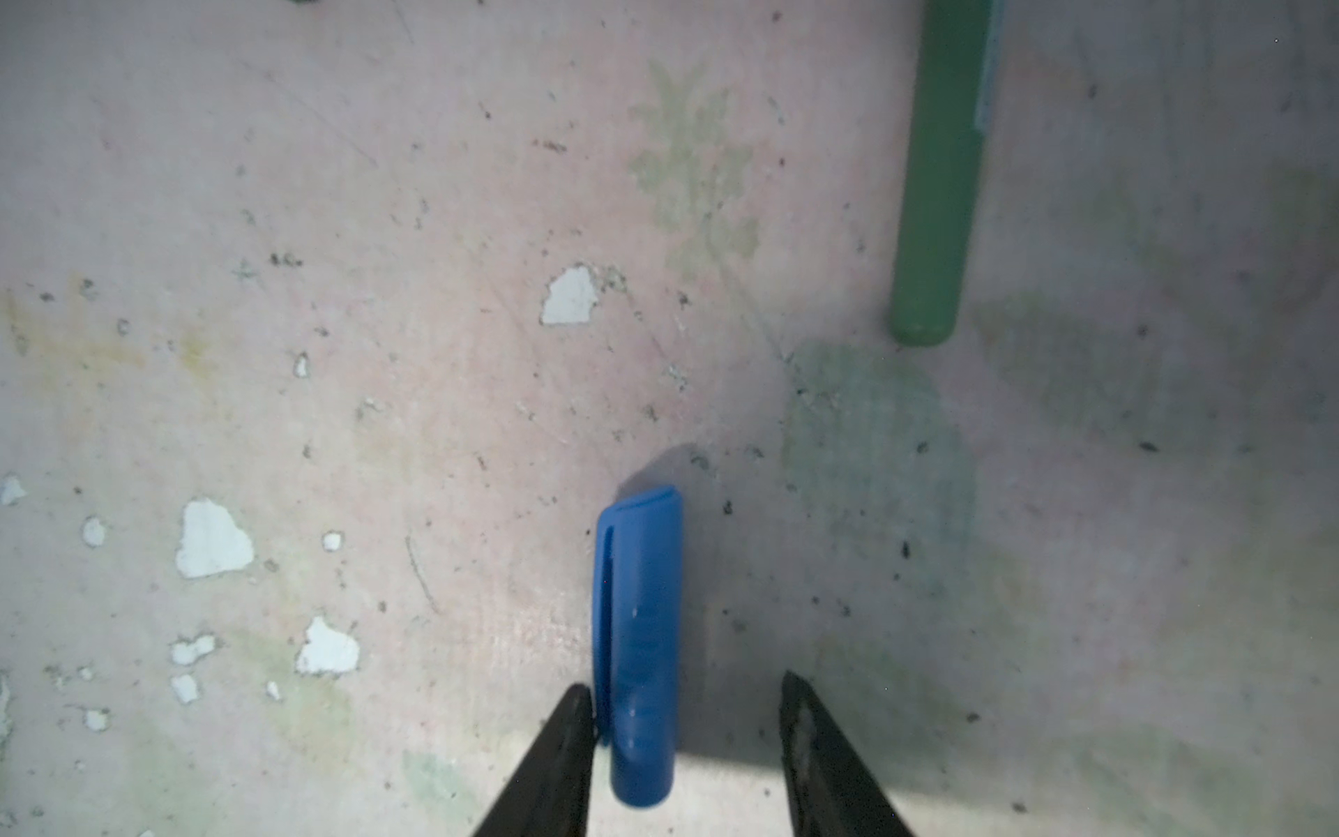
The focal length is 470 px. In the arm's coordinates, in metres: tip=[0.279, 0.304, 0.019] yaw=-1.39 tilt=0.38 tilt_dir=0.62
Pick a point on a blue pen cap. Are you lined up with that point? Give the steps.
Blue pen cap: at (641, 617)
Where the gripper would land: (676, 708)
Offset right in the image ~ -0.007 m
Offset up in the image ~ 0.020 m
Image right, in the arm's axes = (cos(yaw), sin(yaw)) = (cos(-1.39), sin(-1.39)) = (0.180, -0.984)
Image up, in the arm's axes = (-sin(yaw), cos(yaw)) = (0.984, 0.180)
Move = offset right * image right + offset up * image up = -0.007 * (0.180, -0.984) + 0.020 * (0.984, 0.180) = (0.018, 0.010) m
New position = tip + move = (0.279, 0.304) + (0.018, 0.010) = (0.297, 0.314) m
Length of the move = sqrt(0.018**2 + 0.010**2) = 0.021 m
Lined up (within 0.02 m)? 0.021 >= 0.02, so no
